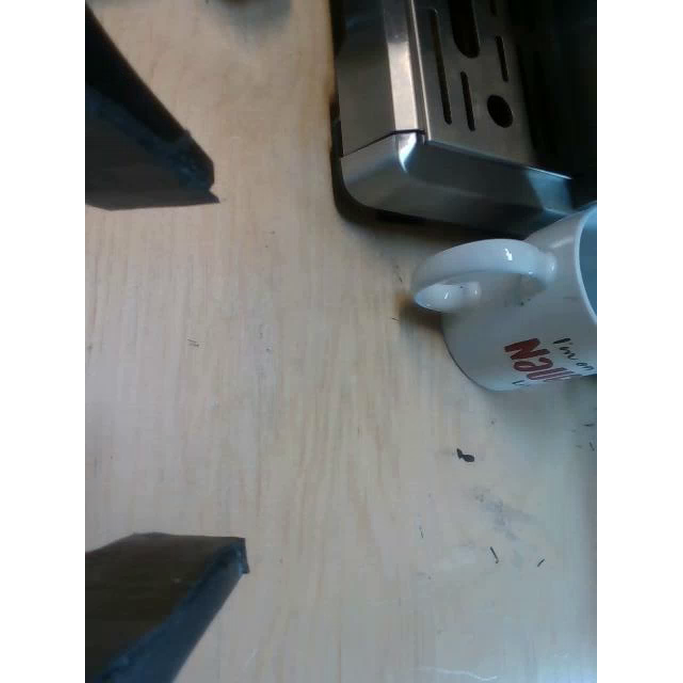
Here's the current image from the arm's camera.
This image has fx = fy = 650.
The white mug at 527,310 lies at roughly 0.321 m from the camera.
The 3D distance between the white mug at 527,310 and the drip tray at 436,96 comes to 0.115 m.
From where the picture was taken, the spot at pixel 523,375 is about 0.352 m away.
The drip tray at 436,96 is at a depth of 0.325 m.
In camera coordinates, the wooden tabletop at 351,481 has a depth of 0.320 m.
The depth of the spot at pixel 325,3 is 0.383 m.
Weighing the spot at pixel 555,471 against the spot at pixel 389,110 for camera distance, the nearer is the spot at pixel 389,110.
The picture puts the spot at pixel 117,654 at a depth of 0.075 m.
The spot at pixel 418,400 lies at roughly 0.354 m from the camera.
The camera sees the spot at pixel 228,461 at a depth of 0.289 m.
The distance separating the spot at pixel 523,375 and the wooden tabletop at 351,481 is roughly 0.112 m.
